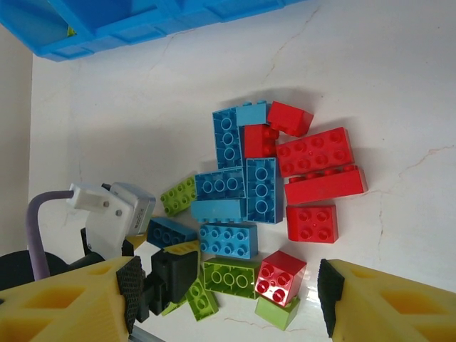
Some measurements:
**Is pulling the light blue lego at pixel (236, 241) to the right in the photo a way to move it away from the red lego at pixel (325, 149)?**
No

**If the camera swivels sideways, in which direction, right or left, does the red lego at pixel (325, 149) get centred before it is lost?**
Right

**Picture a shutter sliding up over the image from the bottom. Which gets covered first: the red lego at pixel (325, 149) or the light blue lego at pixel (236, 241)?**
The light blue lego

